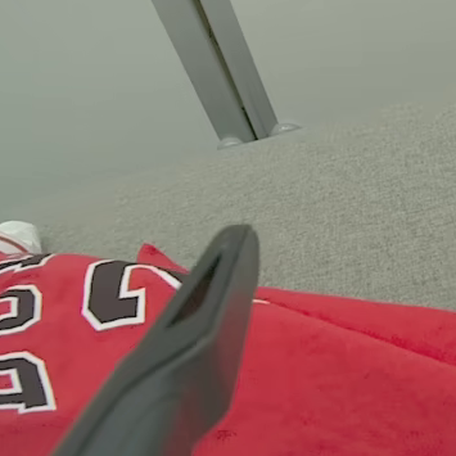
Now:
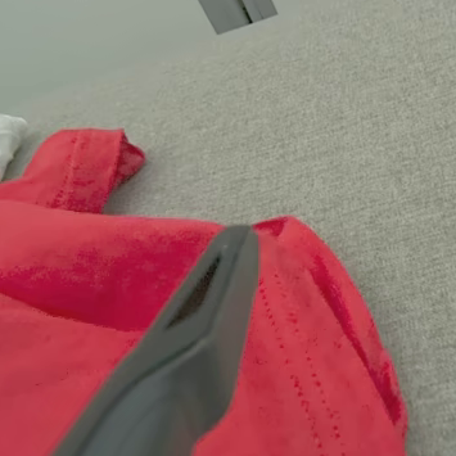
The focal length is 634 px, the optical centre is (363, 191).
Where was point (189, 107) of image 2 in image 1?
[188, 237]
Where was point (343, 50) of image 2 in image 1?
[336, 194]
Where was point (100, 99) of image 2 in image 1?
[103, 217]
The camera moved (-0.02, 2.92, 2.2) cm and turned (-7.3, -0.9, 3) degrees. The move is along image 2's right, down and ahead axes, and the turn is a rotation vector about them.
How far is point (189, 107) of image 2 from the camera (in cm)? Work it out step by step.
Same point in image 1: (188, 237)
Lens distortion: small
Corrected for the turn = (188, 237) rotated by (7.3, 0.9, -3) degrees = (200, 165)
Parallax in y = 165 - 107 = 58 px
Pixels from centre = 165 - 191 = -26 px
Depth = (focal length * move down - pixels from centre * move ahead) / parallax = (634 * 2.92 - (-26) * 2.2) / 58 = (1851.28 - (-57.2)) / 58 = 1908.48 / 58 = 32.9 cm
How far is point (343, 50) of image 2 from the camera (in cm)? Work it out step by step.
Same point in image 1: (336, 194)
Lens distortion: small
Corrected for the turn = (336, 194) rotated by (7.3, 0.9, -3) degrees = (344, 114)
Parallax in y = 114 - 50 = 64 px
Pixels from centre = 114 - 191 = -77 px
Depth = (focal length * move down - pixels from centre * move ahead) / parallax = (634 * 2.92 - (-77) * 2.2) / 64 = (1851.28 - (-169.4)) / 64 = 2020.68 / 64 = 31.6 cm
